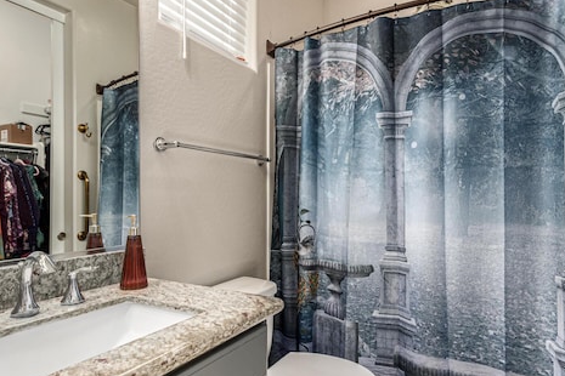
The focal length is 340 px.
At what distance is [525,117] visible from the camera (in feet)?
4.10

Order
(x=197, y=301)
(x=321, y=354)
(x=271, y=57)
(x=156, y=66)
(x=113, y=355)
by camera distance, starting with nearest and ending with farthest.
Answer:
(x=113, y=355)
(x=197, y=301)
(x=156, y=66)
(x=321, y=354)
(x=271, y=57)

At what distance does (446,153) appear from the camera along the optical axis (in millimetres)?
1389

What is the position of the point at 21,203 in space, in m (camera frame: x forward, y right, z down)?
(0.93, -0.68, 0.04)

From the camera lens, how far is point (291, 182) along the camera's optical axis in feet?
5.91

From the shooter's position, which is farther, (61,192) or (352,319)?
(352,319)

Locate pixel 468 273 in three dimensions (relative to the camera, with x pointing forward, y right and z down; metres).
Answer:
(1.34, 0.76, 0.35)

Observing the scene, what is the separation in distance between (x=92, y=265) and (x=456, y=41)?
158cm

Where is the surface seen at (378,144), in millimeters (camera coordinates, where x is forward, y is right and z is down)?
(1522, 441, -196)

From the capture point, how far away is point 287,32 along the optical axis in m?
2.02

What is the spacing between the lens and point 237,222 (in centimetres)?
168

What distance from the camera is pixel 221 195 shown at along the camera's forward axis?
1.58 metres

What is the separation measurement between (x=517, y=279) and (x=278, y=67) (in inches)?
57.7

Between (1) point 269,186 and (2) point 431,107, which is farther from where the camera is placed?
(1) point 269,186

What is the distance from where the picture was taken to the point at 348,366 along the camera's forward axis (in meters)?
1.40

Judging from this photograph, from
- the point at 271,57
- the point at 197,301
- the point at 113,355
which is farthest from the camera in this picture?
the point at 271,57

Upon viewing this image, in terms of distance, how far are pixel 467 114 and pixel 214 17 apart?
1.19m

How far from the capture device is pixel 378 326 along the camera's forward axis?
1518mm

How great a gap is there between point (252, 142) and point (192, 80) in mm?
471

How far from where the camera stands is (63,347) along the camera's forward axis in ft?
2.65

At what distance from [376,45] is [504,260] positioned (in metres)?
1.06

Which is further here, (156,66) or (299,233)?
(299,233)

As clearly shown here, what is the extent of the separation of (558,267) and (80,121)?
5.55 feet
